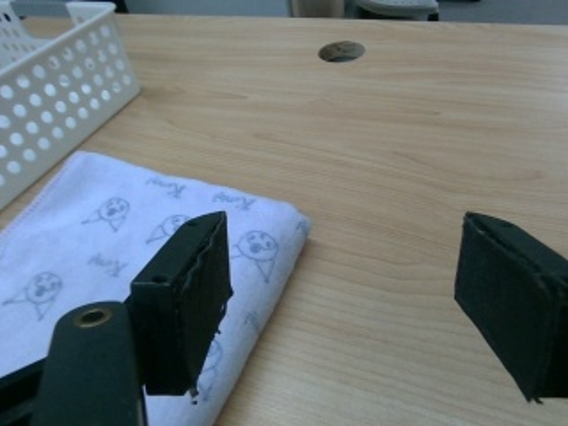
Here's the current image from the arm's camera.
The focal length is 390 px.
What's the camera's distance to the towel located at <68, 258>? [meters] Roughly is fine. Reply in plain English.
The camera is separated from the towel located at <68, 258> by 0.22 m.

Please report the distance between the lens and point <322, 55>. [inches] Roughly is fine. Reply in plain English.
Point <322, 55> sits 16 in from the camera.

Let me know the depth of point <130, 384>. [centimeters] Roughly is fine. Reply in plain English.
In this image, the depth of point <130, 384> is roughly 5 cm.

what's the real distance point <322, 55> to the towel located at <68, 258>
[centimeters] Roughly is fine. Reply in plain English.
Between point <322, 55> and the towel located at <68, 258>, the distance is 31 cm.

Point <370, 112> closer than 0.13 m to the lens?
Nope

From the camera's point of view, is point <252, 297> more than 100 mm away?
Yep

